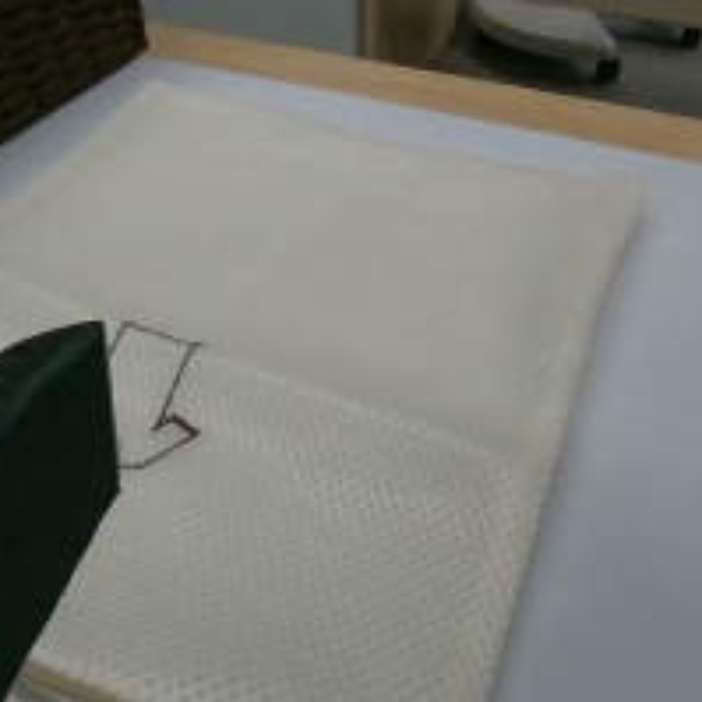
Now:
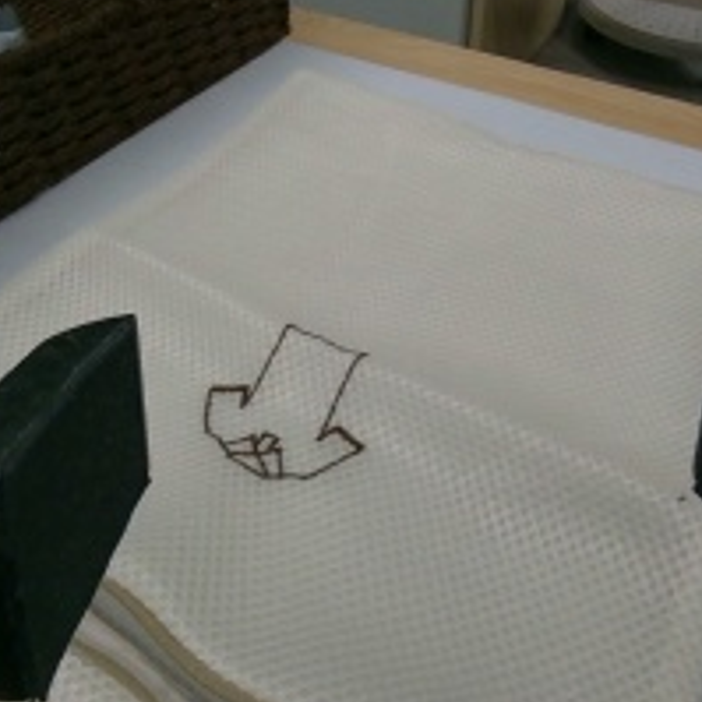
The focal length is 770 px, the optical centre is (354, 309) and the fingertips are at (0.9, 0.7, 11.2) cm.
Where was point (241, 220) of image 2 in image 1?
[87, 228]
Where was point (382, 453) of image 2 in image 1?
[215, 436]
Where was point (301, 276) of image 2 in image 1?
[143, 277]
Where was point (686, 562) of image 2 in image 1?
[496, 507]
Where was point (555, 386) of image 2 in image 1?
[385, 358]
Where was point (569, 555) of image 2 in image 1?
[391, 513]
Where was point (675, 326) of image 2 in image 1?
[503, 293]
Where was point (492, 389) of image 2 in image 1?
[324, 366]
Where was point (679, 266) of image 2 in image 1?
[508, 237]
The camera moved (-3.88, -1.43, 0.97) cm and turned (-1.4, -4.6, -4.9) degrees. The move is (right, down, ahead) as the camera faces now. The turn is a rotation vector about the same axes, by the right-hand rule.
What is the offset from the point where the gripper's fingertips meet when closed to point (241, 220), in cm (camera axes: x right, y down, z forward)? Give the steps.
In image 1: (87, 228)
Lens distortion: small
Without the rotation = (87, 228) rotated by (1.4, 4.6, 4.9) degrees = (162, 192)
Shift in x = 162 - 241 = -79 px
Pixels from centre = 162 - 354 = -192 px
Depth = (focal length · move right - pixels from centre · move ahead) / shift = (770 · (-3.88) - (-192) · 0.97) / (-79) = (-2987.6 - (-186.24)) / (-79) = -2801.36 / (-79) = 35.5 cm
Right of the camera = (x - centre x) · depth / focal length = (241 - 354) · 35.5 / 770 = -5.2 cm
Down from the camera = (y - centre y) · depth / focal length = (220 - 309) · 35.5 / 770 = -4.1 cm
From the fingertips = (right, down, depth) - fingertips = (-5.2, -4.1, 35.5) - (0.9, 0.7, 11.2) = (-6.1, -4.8, 24.3) cm
If I closed now, would that point be between the fingertips? no
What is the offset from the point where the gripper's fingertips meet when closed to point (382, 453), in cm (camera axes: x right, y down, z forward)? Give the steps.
In image 1: (215, 436)
Lens distortion: small
Without the rotation = (215, 436) rotated by (1.4, 4.6, 4.9) degrees = (269, 406)
Shift in x = 269 - 382 = -113 px
Pixels from centre = 269 - 354 = -85 px
Depth = (focal length · move right - pixels from centre · move ahead) / shift = (770 · (-3.88) - (-85) · 0.97) / (-113) = (-2987.6 - (-82.45)) / (-113) = -2905.15 / (-113) = 25.7 cm
Right of the camera = (x - centre x) · depth / focal length = (382 - 354) · 25.7 / 770 = 0.9 cm
Down from the camera = (y - centre y) · depth / focal length = (453 - 309) · 25.7 / 770 = 4.8 cm
From the fingertips = (right, down, depth) - fingertips = (0.9, 4.8, 25.7) - (0.9, 0.7, 11.2) = (0.0, 4.1, 14.5) cm
If I closed now, would that point be between the fingertips? no
